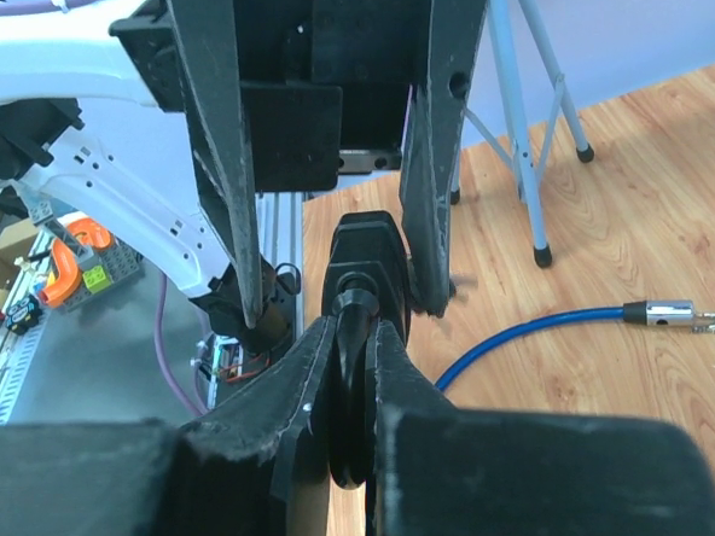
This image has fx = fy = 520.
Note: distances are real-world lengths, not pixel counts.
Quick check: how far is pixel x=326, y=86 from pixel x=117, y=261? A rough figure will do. 77 cm
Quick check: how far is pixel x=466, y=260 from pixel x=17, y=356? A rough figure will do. 73 cm
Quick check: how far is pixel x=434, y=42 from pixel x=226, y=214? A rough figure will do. 10 cm
